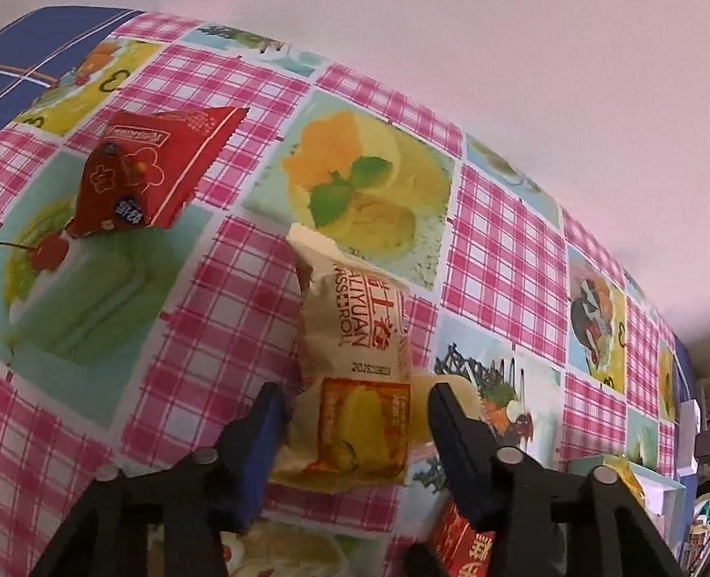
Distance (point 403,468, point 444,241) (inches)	5
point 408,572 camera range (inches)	4
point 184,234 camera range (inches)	6
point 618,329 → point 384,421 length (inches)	12
